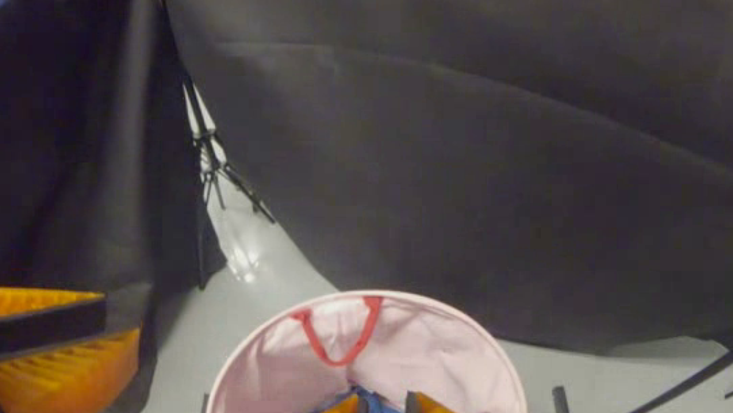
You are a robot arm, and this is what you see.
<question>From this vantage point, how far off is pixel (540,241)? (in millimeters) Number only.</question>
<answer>647</answer>
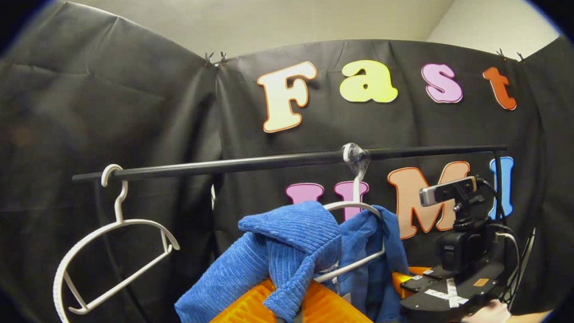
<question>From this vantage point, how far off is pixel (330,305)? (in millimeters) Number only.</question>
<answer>87</answer>
